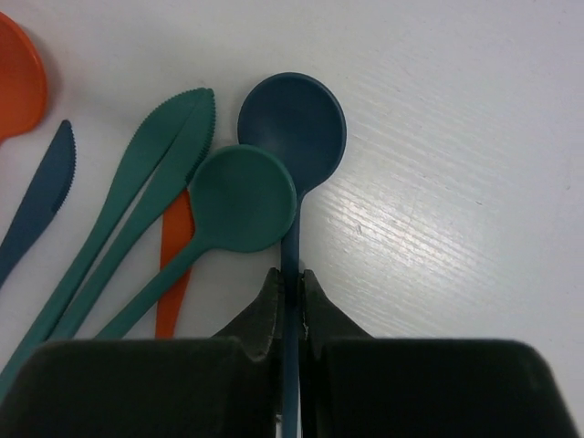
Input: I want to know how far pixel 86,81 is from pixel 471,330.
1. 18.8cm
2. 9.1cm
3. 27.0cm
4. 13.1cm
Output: 1
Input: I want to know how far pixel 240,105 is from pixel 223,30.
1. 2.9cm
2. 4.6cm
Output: 1
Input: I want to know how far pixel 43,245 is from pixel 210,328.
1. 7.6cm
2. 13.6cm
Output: 1
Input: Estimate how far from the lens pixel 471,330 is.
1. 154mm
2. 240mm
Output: 1
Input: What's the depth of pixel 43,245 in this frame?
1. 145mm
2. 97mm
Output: 1
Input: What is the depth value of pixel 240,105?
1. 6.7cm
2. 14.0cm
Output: 2
